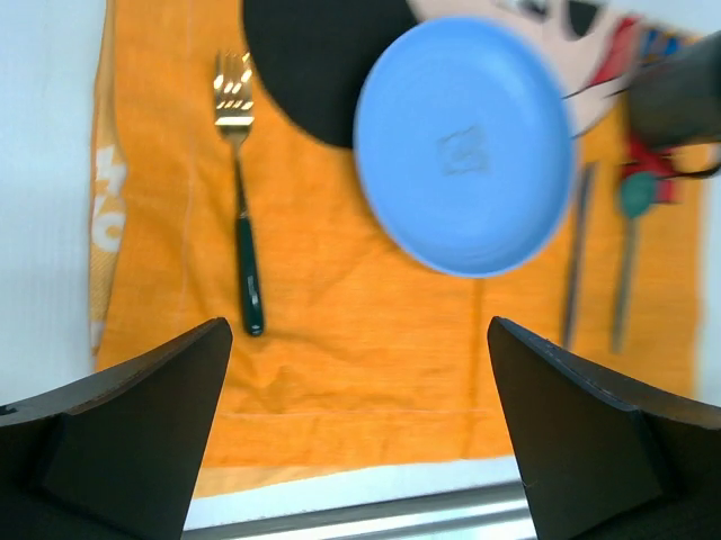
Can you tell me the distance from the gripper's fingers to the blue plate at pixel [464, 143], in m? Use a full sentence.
The gap from the gripper tips to the blue plate at pixel [464, 143] is around 0.266m.
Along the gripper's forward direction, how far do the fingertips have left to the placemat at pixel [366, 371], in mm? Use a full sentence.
Looking down the gripper's axis, the fingertips are behind the placemat at pixel [366, 371] by 81mm.
